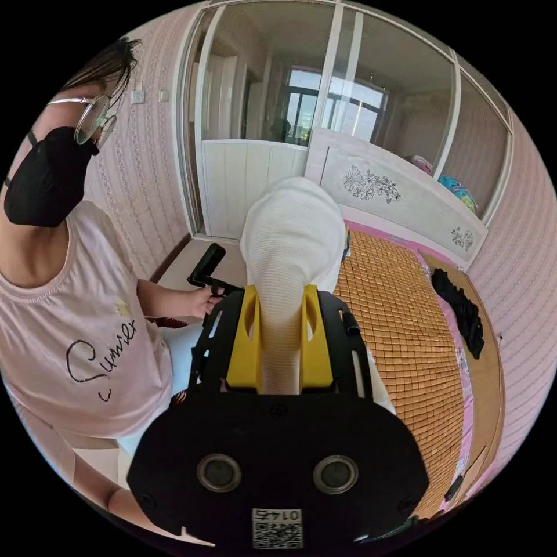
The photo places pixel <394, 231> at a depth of 1.048 m.
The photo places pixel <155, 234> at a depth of 1.012 m.
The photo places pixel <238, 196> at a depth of 1.225 m.
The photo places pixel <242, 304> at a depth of 0.096 m.
